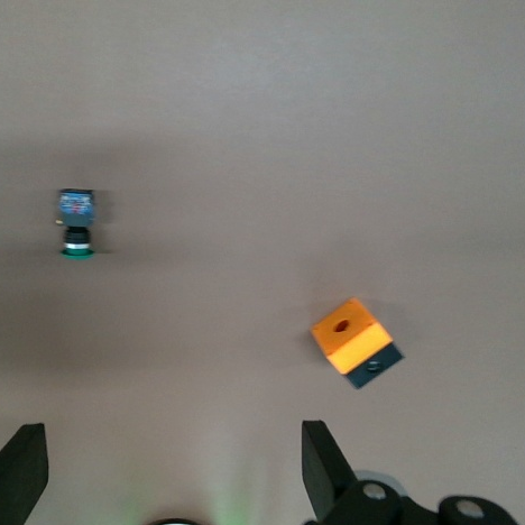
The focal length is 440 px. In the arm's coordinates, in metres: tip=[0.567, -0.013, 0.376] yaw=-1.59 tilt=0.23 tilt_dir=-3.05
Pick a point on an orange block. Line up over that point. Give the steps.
Orange block: at (356, 343)
Where the gripper would land: (182, 213)
Error right in the image ≈ 0.202 m
Error up in the image ≈ -0.145 m
Image right, in the arm's axes = (cos(yaw), sin(yaw)) = (cos(-1.59), sin(-1.59)) = (-0.019, -1.000)
Image up, in the arm's axes = (-sin(yaw), cos(yaw)) = (1.000, -0.019)
Move = error right * image right + error up * image up = 0.202 * (-0.019, -1.000) + (-0.145) * (1.000, -0.019) = (-0.149, -0.199) m
New position = tip + move = (0.567, -0.013) + (-0.149, -0.199) = (0.418, -0.212) m
Distance to move = sqrt((-0.149)^2 + (-0.199)^2) = 0.249 m
Lined up before the move (within 0.02 m)? 0.249 >= 0.02, so no
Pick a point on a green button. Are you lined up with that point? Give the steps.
Green button: at (75, 224)
Where the gripper would land: (182, 213)
Error right in the image ≈ -0.121 m
Error up in the image ≈ -0.004 m
Image right, in the arm's axes = (cos(yaw), sin(yaw)) = (cos(-1.59), sin(-1.59)) = (-0.019, -1.000)
Image up, in the arm's axes = (-sin(yaw), cos(yaw)) = (1.000, -0.019)
Move = error right * image right + error up * image up = -0.121 * (-0.019, -1.000) + (-0.004) * (1.000, -0.019) = (-0.002, 0.121) m
New position = tip + move = (0.567, -0.013) + (-0.002, 0.121) = (0.565, 0.108) m
Distance to move = sqrt((-0.002)^2 + 0.121^2) = 0.121 m
Lined up (within 0.02 m)? 0.121 >= 0.02, so no
